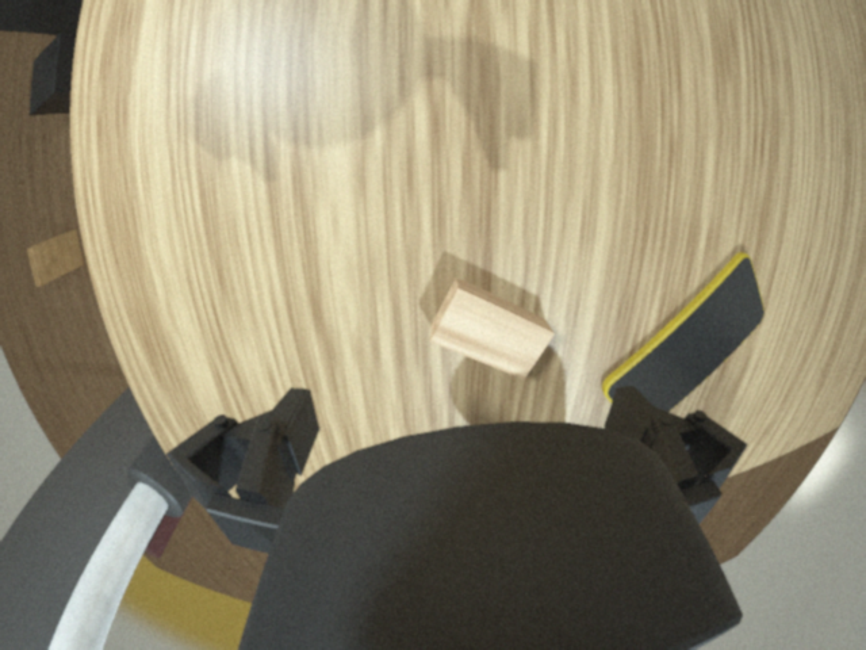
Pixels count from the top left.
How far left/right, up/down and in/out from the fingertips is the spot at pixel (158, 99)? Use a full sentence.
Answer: Getting the fingertips onto the spot at pixel (158, 99) requires moving 0.185 m to the left, 0.144 m up and 0.092 m forward.
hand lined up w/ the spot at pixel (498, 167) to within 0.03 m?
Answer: No.
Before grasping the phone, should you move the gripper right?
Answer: Yes.
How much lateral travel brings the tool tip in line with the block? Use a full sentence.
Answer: To line the gripper up with the block, it needs to move 0.018 m to the right.
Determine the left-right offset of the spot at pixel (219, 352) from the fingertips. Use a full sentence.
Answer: The left/right gap between the gripper fingers and the spot at pixel (219, 352) measures 0.164 m to the left.
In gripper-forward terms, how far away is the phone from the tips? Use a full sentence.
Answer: To be level with the phone, the gripper must still advance 0.088 m.
